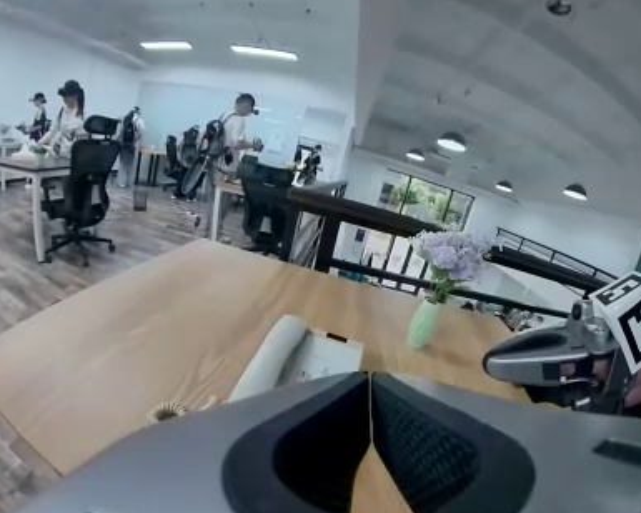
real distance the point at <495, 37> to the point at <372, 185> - 4.23 metres
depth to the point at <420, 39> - 2.90 metres
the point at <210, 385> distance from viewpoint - 0.37 metres
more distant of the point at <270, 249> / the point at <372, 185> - the point at <372, 185>
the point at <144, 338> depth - 0.42 metres
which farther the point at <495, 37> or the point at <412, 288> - the point at <495, 37>
